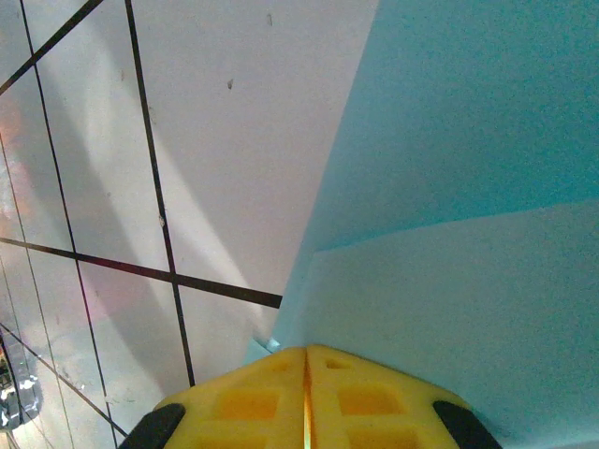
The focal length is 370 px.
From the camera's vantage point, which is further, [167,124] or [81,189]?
[81,189]

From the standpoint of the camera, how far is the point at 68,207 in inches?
7.47

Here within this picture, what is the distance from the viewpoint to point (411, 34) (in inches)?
2.46

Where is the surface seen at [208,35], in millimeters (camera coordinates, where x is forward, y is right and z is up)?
(95, -24, 50)

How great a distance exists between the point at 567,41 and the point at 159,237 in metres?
0.123

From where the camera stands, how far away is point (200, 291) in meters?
0.122

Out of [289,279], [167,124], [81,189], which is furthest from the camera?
[81,189]

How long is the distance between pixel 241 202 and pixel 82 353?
0.623 ft

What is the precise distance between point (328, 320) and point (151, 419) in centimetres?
4.2

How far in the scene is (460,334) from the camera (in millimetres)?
67

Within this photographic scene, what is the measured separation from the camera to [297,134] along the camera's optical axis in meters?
0.083

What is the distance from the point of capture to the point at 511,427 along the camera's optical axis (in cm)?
6.5

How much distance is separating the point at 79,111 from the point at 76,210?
0.051m

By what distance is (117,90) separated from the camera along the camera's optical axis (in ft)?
0.433

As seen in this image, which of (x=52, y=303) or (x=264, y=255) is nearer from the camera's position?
(x=264, y=255)

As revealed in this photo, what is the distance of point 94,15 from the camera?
132mm

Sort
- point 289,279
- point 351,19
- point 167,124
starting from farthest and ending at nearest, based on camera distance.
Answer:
1. point 167,124
2. point 289,279
3. point 351,19

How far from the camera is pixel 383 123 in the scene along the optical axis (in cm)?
6.9

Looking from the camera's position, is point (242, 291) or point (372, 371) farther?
point (242, 291)

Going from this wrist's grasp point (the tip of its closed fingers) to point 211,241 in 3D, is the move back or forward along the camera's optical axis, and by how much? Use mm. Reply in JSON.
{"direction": "forward", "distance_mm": 19}

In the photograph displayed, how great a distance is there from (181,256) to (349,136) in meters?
0.077

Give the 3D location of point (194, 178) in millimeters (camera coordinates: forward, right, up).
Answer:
(112, -32, 15)

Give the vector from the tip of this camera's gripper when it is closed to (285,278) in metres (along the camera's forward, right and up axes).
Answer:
(0.001, -0.005, 0.022)

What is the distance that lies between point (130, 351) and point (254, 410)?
12.6 cm

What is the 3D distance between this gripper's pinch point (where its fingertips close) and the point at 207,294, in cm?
4.4

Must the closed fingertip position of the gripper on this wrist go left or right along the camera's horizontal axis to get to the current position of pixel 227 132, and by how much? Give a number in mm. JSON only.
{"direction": "left", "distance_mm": 21}

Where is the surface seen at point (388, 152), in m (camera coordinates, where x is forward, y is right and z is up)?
(0.069, 0.017, 0.014)
